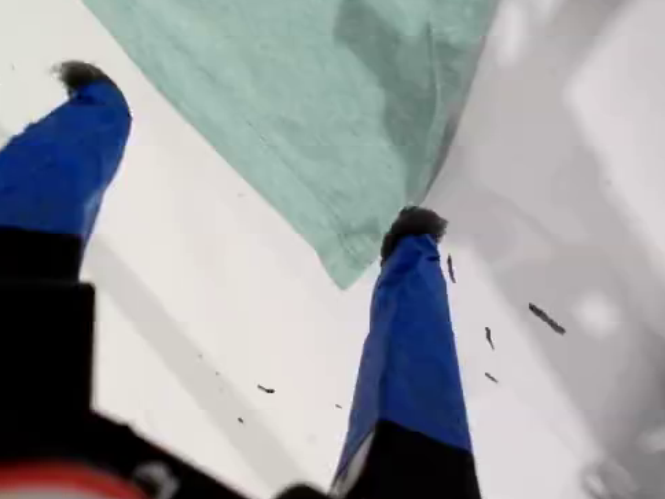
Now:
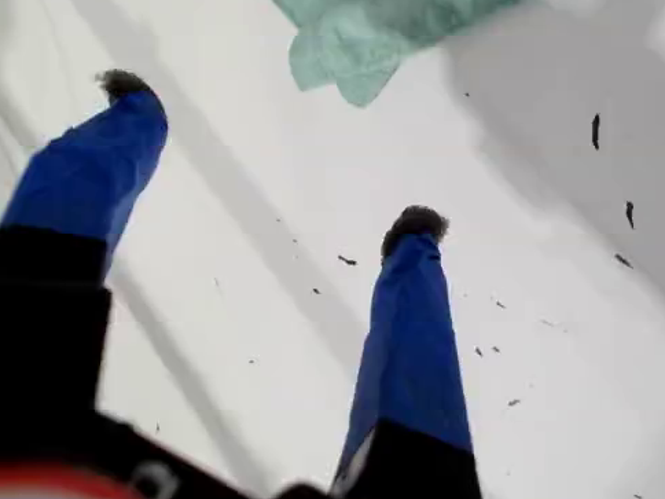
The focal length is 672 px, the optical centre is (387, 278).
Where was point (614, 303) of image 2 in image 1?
[490, 415]
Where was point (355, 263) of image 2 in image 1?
[273, 391]
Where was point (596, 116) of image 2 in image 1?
[450, 260]
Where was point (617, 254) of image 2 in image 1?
[486, 373]
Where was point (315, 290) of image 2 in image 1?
[240, 420]
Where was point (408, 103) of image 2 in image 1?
[301, 254]
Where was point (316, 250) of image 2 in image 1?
[237, 383]
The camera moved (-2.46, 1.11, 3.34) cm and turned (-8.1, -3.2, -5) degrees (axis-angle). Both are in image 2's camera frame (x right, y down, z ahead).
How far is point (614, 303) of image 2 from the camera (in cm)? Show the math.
Same point in image 1: (490, 415)
Lens distortion: small
With the camera's turn undone = (490, 415) rotated by (8.1, 3.2, 5) degrees = (518, 329)
Shift in x = 518 - 614 = -96 px
Pixels from centre = 518 - 387 = 131 px
Depth = (focal length × move right - pixels from centre × move ahead) / shift = (672 × (-2.46) - 131 × 3.34) / (-96) = (-1653.12 - 437.54) / (-96) = -2090.66 / (-96) = 21.8 cm
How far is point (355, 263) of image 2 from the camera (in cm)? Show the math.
Same point in image 1: (273, 391)
Lens distortion: small
With the camera's turn undone = (273, 391) rotated by (8.1, 3.2, 5) degrees = (307, 286)
Shift in x = 307 - 355 = -48 px
Pixels from centre = 307 - 387 = -80 px
Depth = (focal length × move right - pixels from centre × move ahead) / shift = (672 × (-2.46) - (-80) × 3.34) / (-48) = (-1653.12 - (-267.2)) / (-48) = -1385.92 / (-48) = 28.9 cm
